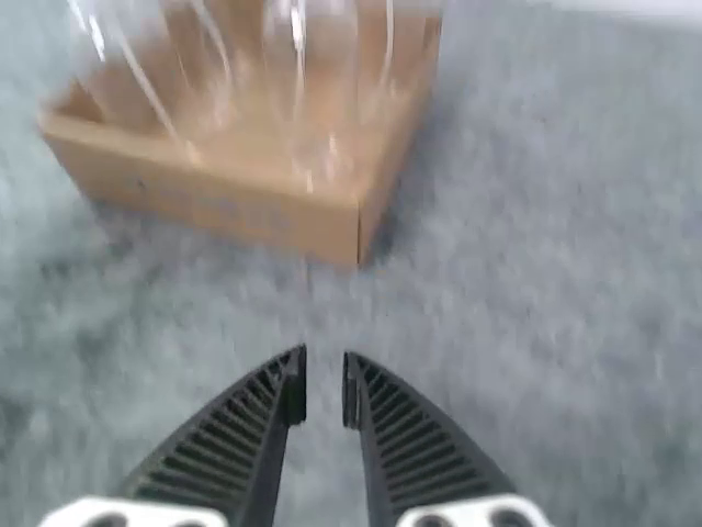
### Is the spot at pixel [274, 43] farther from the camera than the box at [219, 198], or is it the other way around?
The spot at pixel [274, 43].

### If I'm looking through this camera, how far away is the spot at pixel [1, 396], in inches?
7.9 in.

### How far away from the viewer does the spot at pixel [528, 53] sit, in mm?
332 mm.

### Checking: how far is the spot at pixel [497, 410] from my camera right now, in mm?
205 mm.

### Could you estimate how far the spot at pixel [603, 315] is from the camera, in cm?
22.9 cm.

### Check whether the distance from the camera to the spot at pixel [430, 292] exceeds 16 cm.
Yes.

